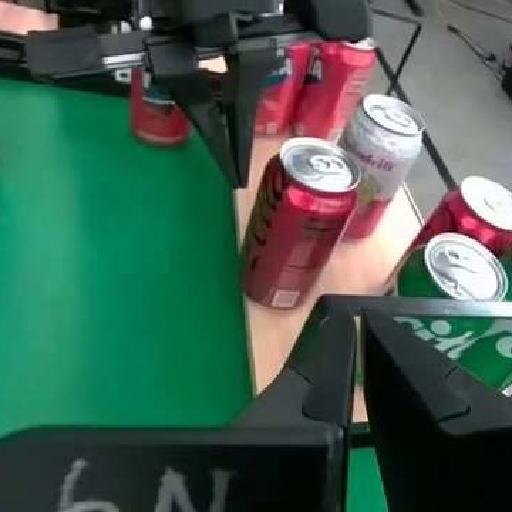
Q1. What's the biggest dimension of the red canned beverage @ x=303, y=208 in inches? Tell me briefly.
A1. About 5.1 inches.

Q2. Determine whether the red canned beverage @ x=303, y=208 is narrower than 1.8 inches. Yes or no?
A2. No.

Q3. I'm wondering how far the red canned beverage @ x=303, y=208 is from the silver-topped can @ x=383, y=134. Use inches. Tell me briefly.
A3. 4.6 inches

